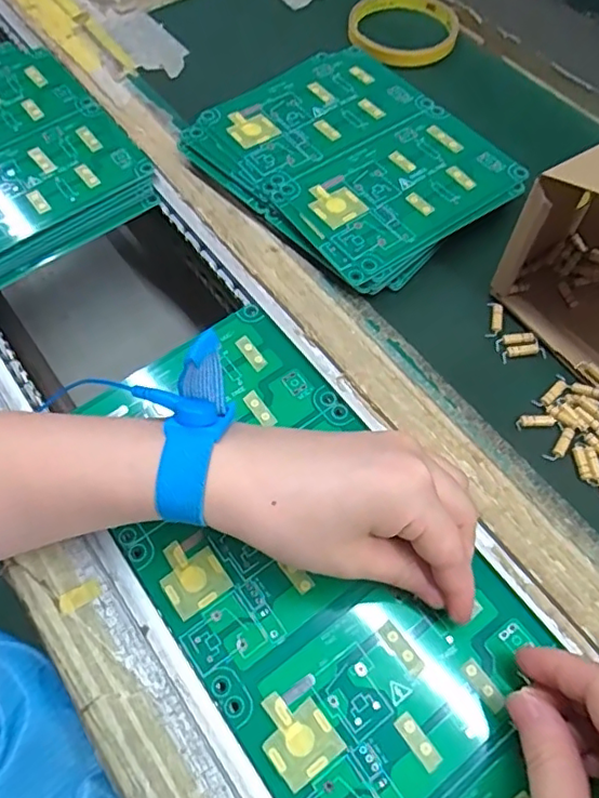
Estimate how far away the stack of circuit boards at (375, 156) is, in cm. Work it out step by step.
Endpoints: (203, 110), (415, 272)
Physical span ≈ 17.0 cm
Span in the image = sqrt((415 - 203)^2 + (272 - 110)^2) = 267 px
Focal length ≈ 610 px
Distance from the camera = focal length * physical span / span in the image = 610 * 17.0 / 267 = 38.8 cm
